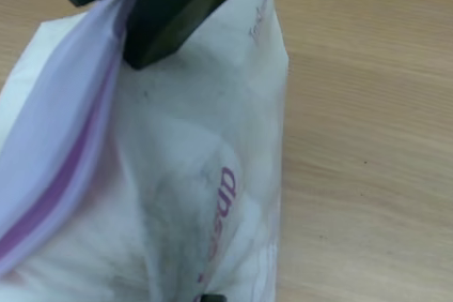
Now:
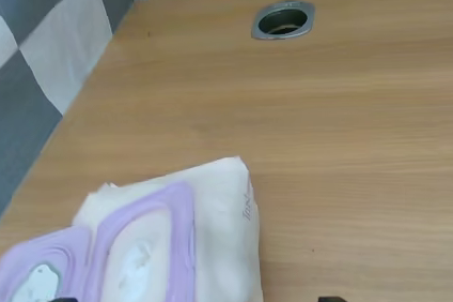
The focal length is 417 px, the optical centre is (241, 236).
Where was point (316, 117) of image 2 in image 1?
[388, 7]
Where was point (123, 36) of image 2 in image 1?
out of view
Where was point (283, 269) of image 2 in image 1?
[324, 176]
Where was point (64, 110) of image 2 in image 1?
out of view
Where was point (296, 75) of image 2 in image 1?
out of view
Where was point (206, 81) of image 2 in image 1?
out of view
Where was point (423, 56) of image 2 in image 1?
out of view
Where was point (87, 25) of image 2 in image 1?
out of view
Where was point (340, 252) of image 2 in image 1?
[399, 171]
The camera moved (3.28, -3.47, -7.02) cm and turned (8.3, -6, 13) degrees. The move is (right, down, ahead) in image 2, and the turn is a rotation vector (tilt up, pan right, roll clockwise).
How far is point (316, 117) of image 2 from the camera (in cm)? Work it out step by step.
In image 1: (388, 7)
Lens distortion: small
With the camera's turn undone = (388, 7) rotated by (-8.3, 6, -13) degrees = (379, 43)
Disparity in y = 43 - 117 = -74 px
Pixels from centre = 43 - 236 = -193 px
Depth = (focal length * move down - pixels from centre * move ahead) / disparity = (417 * (-3.47) - (-193) * (-7.02)) / (-74) = (-1446.99 - 1354.86) / (-74) = -2801.85 / (-74) = 37.9 cm
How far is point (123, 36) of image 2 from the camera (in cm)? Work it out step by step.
In image 1: out of view, so can't triangulate
Estimated depth ~ 53.5 cm
